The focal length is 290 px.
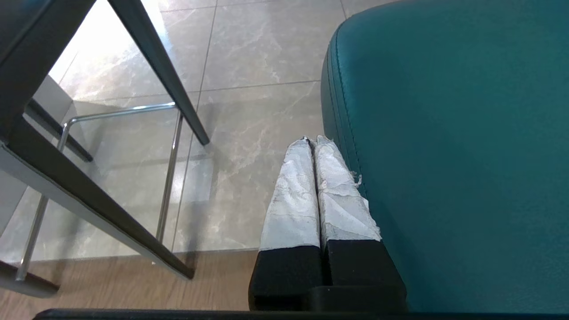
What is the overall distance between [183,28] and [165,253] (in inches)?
44.68

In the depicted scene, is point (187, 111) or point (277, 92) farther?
point (277, 92)

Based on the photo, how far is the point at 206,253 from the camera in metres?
0.752

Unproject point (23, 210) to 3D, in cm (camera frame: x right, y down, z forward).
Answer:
(-78.2, 14.0, 85.6)

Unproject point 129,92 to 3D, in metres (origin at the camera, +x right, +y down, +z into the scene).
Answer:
(-0.605, -0.281, 1.121)

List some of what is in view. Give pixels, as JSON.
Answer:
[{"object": "teal seat", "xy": [444, 156]}]

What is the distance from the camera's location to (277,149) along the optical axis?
0.915 meters

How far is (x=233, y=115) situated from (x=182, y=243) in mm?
462

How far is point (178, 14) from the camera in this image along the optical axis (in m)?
1.410

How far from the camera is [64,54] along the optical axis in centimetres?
128.8

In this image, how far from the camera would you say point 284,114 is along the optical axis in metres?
0.994

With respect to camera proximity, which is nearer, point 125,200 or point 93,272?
point 93,272

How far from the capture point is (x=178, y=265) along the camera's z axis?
63.8 centimetres

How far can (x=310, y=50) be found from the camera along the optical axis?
3.856 ft

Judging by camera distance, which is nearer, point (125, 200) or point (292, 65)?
point (125, 200)

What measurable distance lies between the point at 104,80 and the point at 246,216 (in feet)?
2.891

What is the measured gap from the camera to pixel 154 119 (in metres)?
1.026

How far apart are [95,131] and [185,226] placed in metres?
0.531
